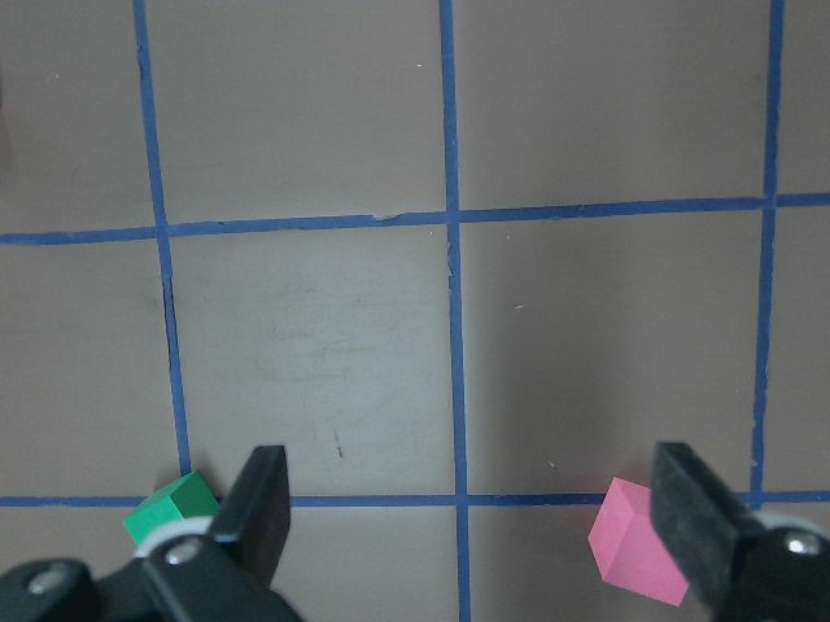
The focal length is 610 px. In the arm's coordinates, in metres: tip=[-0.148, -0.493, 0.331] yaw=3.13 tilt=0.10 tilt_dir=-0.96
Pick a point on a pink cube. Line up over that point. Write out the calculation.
Pink cube: pixel (636, 563)
Spot straight below the gripper: (473, 304)
Gap right in the picture ≈ 0.117 m
Gap up in the picture ≈ -0.187 m
Picture right, in the arm's axes = (cos(yaw), sin(yaw)) = (cos(3.13), sin(3.13)) = (-1.000, 0.012)
Picture up, in the arm's axes = (-sin(yaw), cos(yaw)) = (-0.012, -1.000)
Move = gap right * picture right + gap up * picture up = 0.117 * (-1.000, 0.012) + (-0.187) * (-0.012, -1.000) = (-0.115, 0.188) m
New position = tip + move = (-0.148, -0.493) + (-0.115, 0.188) = (-0.263, -0.305) m
Distance to move = sqrt((-0.115)^2 + 0.188^2) = 0.220 m
Lined up before the move (within 0.02 m)? 0.220 >= 0.02, so no
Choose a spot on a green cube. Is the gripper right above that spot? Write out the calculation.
Green cube: pixel (186, 498)
Spot straight below the gripper: (473, 304)
Gap right in the picture ≈ -0.238 m
Gap up in the picture ≈ -0.156 m
Picture right, in the arm's axes = (cos(yaw), sin(yaw)) = (cos(3.13), sin(3.13)) = (-1.000, 0.012)
Picture up, in the arm's axes = (-sin(yaw), cos(yaw)) = (-0.012, -1.000)
Move = gap right * picture right + gap up * picture up = -0.238 * (-1.000, 0.012) + (-0.156) * (-0.012, -1.000) = (0.240, 0.153) m
New position = tip + move = (-0.148, -0.493) + (0.240, 0.153) = (0.092, -0.340) m
Distance to move = sqrt(0.240^2 + 0.153^2) = 0.285 m
Lined up (within 0.02 m)? 0.285 >= 0.02, so no
